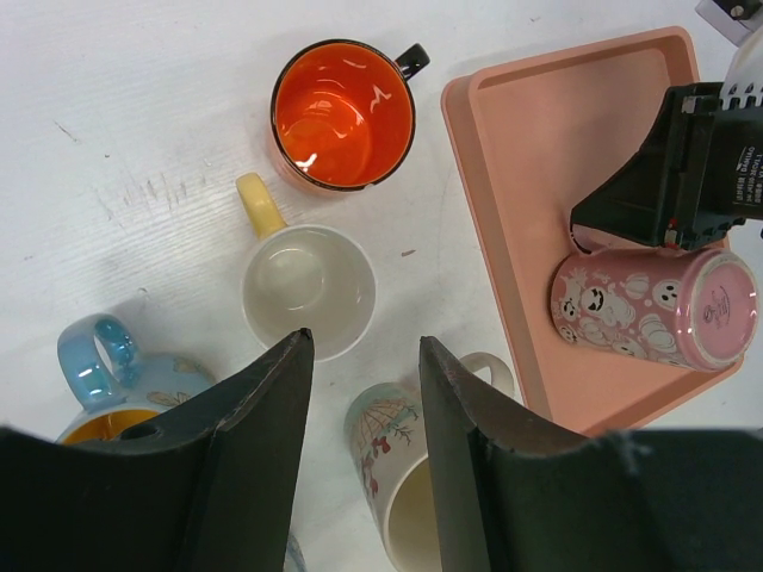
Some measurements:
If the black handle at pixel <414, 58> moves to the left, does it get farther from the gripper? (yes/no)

no

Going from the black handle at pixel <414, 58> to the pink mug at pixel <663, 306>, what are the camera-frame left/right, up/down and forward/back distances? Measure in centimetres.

right: 16.3 / down: 16.0 / forward: 0.3

